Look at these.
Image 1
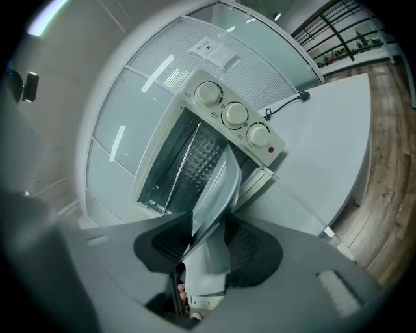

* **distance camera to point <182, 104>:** 16.6cm.
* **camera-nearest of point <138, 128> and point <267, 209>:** Point <267, 209>.
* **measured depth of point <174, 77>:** 77.8cm.
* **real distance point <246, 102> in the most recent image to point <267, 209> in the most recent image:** 20.6cm.
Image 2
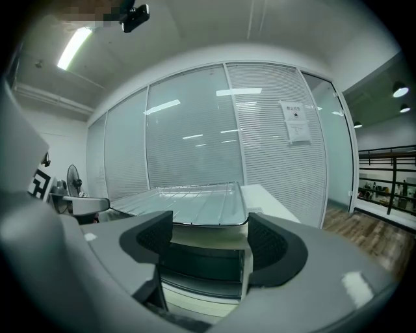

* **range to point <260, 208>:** 14.4cm.
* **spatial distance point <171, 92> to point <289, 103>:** 137.9cm.
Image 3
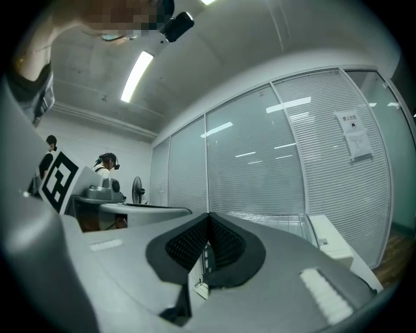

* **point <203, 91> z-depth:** 170.4cm.
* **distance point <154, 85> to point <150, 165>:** 223.9cm.
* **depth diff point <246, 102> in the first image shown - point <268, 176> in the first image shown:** -2.9cm.
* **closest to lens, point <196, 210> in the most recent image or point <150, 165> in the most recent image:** Point <196, 210> in the most recent image.
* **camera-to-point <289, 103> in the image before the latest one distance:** 78.4cm.
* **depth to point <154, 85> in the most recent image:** 185.9cm.
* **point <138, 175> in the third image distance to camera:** 242.6cm.
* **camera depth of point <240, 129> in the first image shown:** 17.5cm.
